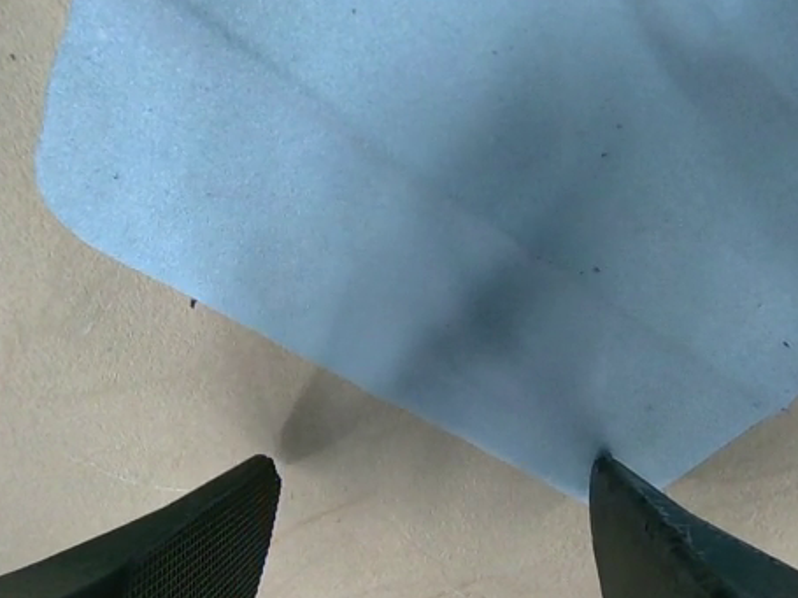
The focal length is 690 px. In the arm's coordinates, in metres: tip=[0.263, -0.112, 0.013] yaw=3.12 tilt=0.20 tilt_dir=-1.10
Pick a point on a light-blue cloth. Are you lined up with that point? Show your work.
Light-blue cloth: at (588, 193)
Where the gripper would land: (438, 458)
Offset right in the picture ≈ 0.026 m
Offset up in the picture ≈ 0.065 m
Picture right, in the arm's axes = (cos(yaw), sin(yaw)) = (cos(3.12), sin(3.12)) = (-1.000, 0.022)
Picture up, in the arm's axes = (-sin(yaw), cos(yaw)) = (-0.022, -1.000)
Move = offset right · picture right + offset up · picture up = 0.026 · (-1.000, 0.022) + 0.065 · (-0.022, -1.000) = (-0.027, -0.064) m
New position = tip + move = (0.263, -0.112) + (-0.027, -0.064) = (0.236, -0.176) m
Distance to move = √((-0.027)² + (-0.064)²) = 0.069 m
Lined up (within 0.02 m)? 0.069 ≥ 0.02, so no
